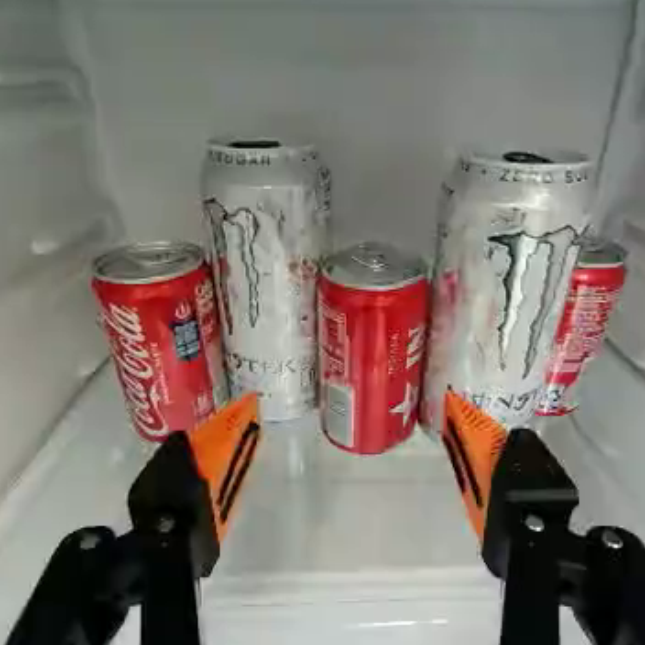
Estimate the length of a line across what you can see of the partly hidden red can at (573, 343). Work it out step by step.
True size ≈ 10.7 cm
Edge pixels: (547, 415), (610, 243)
Size in pixels = √((610 - 547)² + (415 - 243)²) = 183 px
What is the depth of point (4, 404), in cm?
21.9
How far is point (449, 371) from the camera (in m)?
0.22
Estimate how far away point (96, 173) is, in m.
0.30
